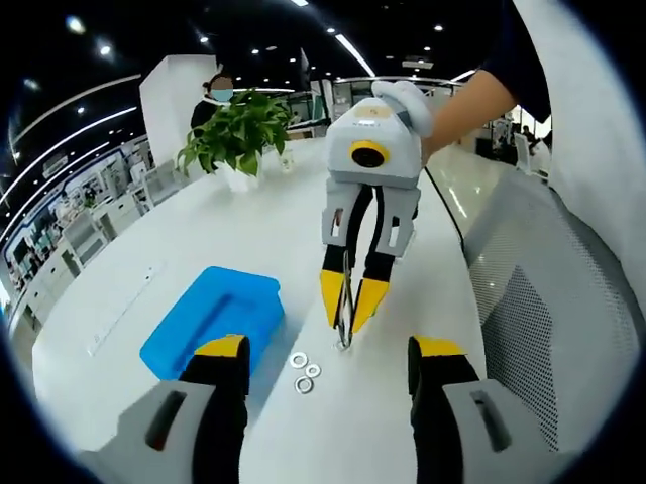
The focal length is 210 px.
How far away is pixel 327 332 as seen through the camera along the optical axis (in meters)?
0.225

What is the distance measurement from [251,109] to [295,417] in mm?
723

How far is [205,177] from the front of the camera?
1.040 m

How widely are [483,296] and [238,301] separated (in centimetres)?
35.8

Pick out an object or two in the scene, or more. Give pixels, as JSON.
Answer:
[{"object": "grey mesh chair", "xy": [536, 303]}]

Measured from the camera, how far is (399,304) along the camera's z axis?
0.801 feet

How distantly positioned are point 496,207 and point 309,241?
329 mm

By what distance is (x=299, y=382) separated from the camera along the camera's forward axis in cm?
17.6

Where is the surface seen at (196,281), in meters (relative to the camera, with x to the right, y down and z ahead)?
(-0.173, 0.052, 0.239)

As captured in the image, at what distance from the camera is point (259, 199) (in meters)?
0.591

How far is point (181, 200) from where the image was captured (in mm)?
773

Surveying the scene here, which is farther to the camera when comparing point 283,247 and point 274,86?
point 274,86

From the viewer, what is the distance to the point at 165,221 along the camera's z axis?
59.3 cm

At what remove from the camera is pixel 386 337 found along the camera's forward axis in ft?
0.688

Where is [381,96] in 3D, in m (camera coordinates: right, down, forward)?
(0.041, -0.113, 0.133)

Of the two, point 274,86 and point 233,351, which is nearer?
point 233,351

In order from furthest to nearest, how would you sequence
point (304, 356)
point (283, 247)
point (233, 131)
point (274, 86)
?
point (274, 86), point (233, 131), point (283, 247), point (304, 356)
